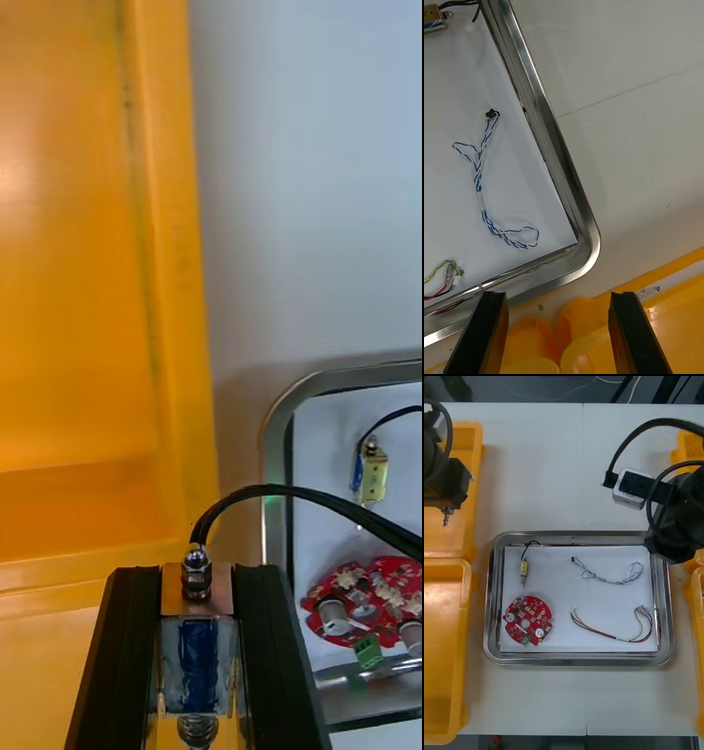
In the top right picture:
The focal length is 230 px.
> point <484, 140> further from lens than point <625, 241>
No
> point <530, 343> further from lens than point <690, 123>
No
> Tell me the distance from the viewpoint to the metal tray near <590, 233>. Answer in cm. A rough figure will do.
23cm
> How much distance separates the camera from point <518, 85> in cm? A rough figure will do.
23cm
